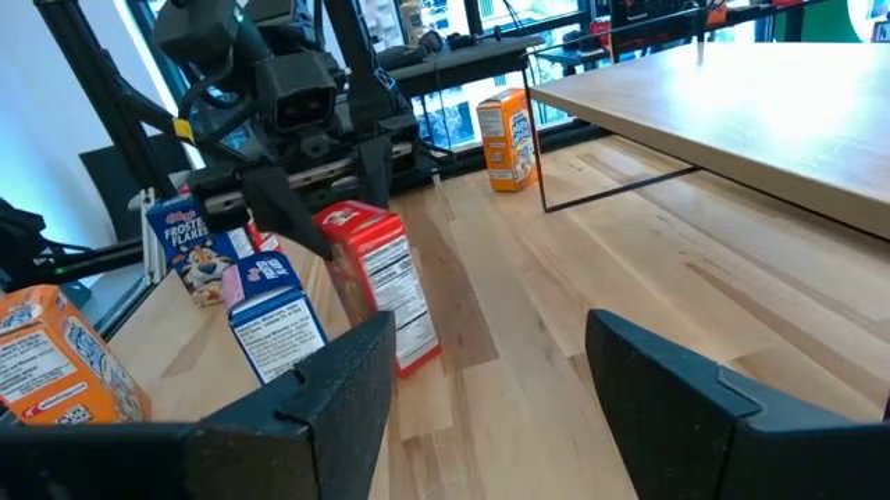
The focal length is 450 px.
1. Say someone nudges the blue cereal box at <273, 320> straight toward the middle of the picture. Would it slide right or left?
Options: left | right
right
2. To look directly at the blue cereal box at <273, 320>, should a person sharing the camera's viewpoint turn right or left?
Options: right | left
left
